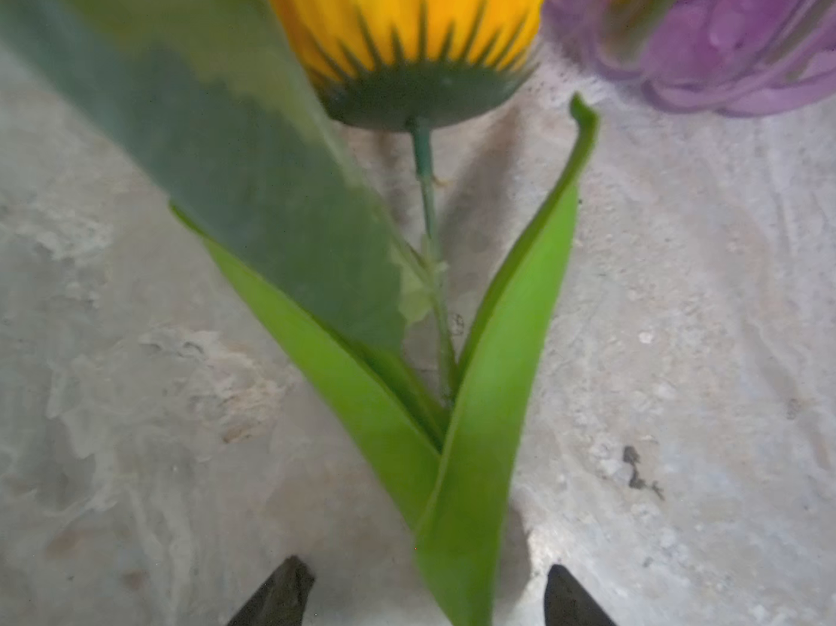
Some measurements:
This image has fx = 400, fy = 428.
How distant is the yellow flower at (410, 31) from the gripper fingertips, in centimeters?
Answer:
10.0
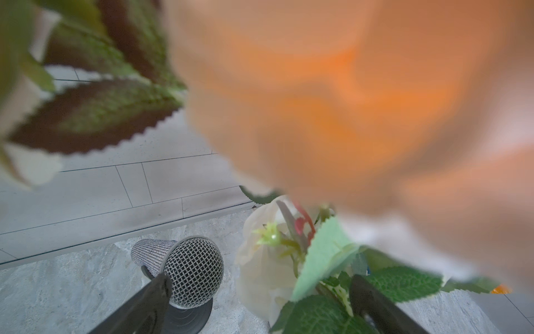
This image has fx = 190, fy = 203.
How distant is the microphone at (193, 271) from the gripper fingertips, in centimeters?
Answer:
7.4
